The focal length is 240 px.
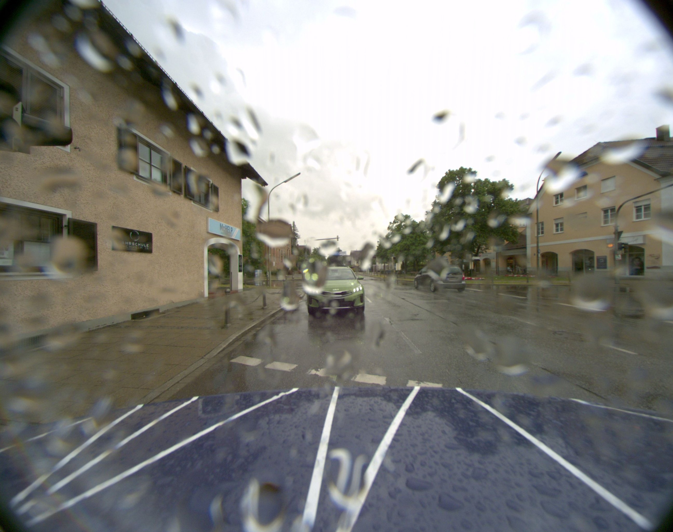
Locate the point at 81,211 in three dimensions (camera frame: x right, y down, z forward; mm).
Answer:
(-5736, -1268, 5283)

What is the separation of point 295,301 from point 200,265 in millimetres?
4189

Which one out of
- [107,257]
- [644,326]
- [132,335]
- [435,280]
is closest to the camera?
[132,335]

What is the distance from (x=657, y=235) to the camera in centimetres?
1857

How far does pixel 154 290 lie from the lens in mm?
7274

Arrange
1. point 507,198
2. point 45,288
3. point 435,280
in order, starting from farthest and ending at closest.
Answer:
point 507,198 > point 435,280 > point 45,288

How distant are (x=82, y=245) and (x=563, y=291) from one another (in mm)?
36948

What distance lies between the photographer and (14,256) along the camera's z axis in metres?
4.32

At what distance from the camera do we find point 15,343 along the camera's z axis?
4.20 metres

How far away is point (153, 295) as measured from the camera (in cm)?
726

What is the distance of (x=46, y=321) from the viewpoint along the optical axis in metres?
4.67

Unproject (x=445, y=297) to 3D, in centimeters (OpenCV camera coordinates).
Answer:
(538, 145, 1182)

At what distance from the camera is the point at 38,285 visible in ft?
14.6

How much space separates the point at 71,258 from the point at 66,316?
1231 mm

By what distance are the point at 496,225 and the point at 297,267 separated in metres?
57.4

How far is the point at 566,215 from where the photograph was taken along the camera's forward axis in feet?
83.7

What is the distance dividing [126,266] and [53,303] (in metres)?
1.76

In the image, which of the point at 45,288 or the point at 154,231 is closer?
the point at 45,288

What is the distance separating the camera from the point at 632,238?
19.9 meters

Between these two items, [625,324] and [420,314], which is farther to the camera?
[625,324]

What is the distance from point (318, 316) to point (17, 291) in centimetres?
633

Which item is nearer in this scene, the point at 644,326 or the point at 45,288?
the point at 45,288

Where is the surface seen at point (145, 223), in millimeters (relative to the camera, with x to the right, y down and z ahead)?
(-5687, -1342, 6995)
